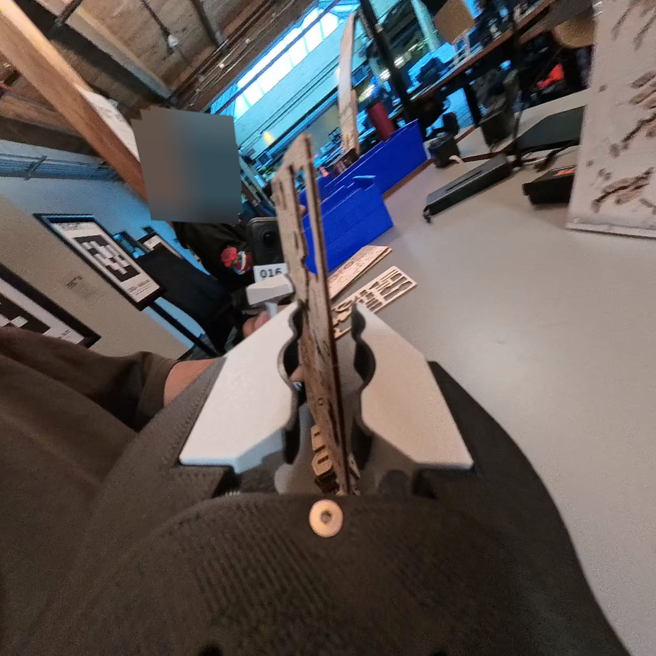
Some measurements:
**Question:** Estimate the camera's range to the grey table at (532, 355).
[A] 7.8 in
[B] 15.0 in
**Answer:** A

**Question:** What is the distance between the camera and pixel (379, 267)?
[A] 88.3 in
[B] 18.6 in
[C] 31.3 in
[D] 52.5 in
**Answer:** B

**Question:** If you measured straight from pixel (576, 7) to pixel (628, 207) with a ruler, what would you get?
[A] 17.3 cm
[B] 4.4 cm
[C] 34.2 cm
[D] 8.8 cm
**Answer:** A

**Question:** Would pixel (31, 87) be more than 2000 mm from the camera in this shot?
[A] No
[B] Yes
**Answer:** B

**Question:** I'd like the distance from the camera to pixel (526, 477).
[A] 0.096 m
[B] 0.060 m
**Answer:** B

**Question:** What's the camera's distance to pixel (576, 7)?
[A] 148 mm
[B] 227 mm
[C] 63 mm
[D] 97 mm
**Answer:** B

